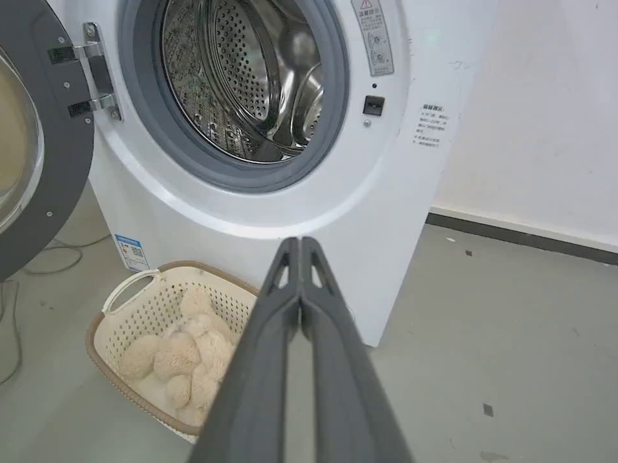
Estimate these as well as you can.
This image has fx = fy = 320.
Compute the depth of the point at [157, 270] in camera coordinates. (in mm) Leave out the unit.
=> 583
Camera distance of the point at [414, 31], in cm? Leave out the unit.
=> 31.2
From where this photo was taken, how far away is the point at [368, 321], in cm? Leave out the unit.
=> 59.1
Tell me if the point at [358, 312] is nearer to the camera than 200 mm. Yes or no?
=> No
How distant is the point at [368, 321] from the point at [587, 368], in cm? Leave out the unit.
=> 49.9
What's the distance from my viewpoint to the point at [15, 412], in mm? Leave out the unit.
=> 504
